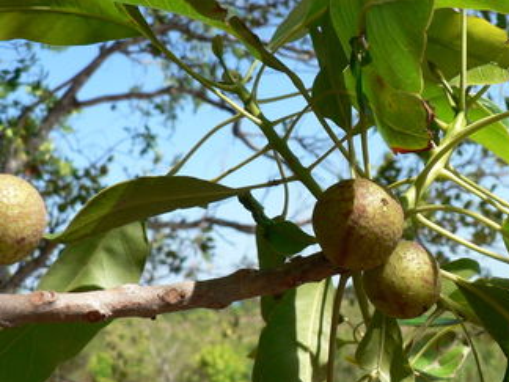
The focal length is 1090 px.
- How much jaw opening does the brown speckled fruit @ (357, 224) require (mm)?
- 36 millimetres
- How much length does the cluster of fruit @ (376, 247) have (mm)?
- 62 millimetres
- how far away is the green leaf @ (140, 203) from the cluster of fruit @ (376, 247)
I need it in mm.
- 111 millimetres
